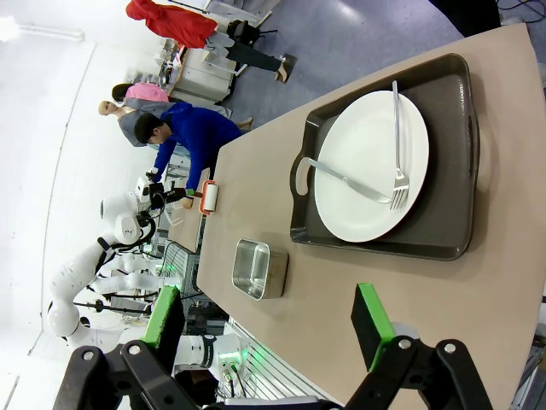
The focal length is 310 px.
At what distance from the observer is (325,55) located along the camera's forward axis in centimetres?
228.7

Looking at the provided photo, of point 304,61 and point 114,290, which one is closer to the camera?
point 114,290

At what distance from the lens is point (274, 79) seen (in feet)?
10.13

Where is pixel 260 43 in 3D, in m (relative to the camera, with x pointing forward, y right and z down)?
(3.674, -0.170, -2.203)

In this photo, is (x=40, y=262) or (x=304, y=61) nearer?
(x=304, y=61)

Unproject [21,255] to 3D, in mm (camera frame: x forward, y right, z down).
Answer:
(3482, -3750, 674)

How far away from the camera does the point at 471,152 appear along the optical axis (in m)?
0.34

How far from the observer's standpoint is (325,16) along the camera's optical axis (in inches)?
93.59

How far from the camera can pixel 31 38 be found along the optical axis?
3527mm

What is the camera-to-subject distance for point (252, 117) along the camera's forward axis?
11.191 feet

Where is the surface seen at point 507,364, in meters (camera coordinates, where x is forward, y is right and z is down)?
(0.246, 0.265, 0.174)

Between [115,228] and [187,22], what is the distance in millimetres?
2184

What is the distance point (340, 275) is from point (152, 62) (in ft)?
17.66

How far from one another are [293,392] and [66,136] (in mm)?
4812

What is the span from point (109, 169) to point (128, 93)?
1384 millimetres

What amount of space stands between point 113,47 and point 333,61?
4.20m

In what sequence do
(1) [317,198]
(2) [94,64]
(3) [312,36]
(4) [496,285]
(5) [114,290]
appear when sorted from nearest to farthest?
(4) [496,285] < (1) [317,198] < (5) [114,290] < (3) [312,36] < (2) [94,64]

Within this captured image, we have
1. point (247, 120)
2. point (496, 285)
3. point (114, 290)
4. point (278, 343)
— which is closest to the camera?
point (496, 285)

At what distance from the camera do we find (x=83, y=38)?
4.02m

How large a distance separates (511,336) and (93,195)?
489.8 cm

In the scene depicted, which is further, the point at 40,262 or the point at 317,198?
the point at 40,262

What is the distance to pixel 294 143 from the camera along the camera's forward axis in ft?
2.46

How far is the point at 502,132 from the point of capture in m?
0.30
